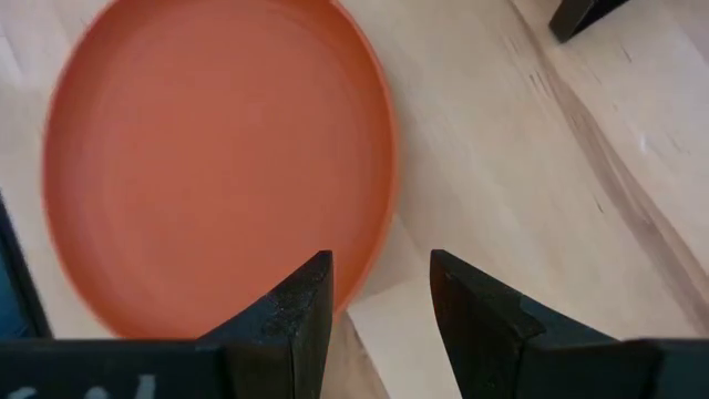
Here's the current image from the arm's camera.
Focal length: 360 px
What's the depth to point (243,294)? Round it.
18cm
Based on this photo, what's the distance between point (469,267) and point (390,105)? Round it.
8cm
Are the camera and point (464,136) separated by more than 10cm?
yes
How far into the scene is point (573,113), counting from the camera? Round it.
16cm
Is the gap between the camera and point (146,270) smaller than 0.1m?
no
